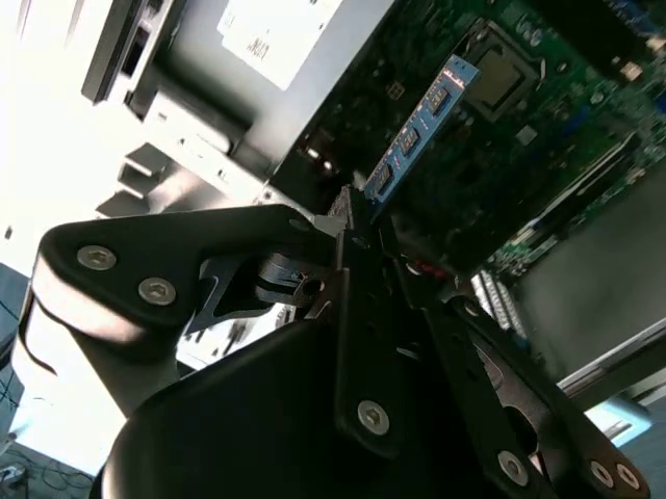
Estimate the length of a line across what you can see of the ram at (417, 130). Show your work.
Real size ≈ 5.8 cm
Endpoints: (369, 199), (466, 62)
Size in the image = √((466 - 369)² + (199 - 62)²) = 168 px
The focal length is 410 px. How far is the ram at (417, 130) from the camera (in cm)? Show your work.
Distance = focal length · real size / size in the image = 410 · 5.8 / 168 = 14.2 cm
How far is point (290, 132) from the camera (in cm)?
21.8
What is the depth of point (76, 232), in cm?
7.8
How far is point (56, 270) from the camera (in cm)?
7.0
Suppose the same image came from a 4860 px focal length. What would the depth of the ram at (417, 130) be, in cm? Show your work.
Distance = focal length · real size / size in the image = 4860 · 5.8 / 168 = 167.8 cm
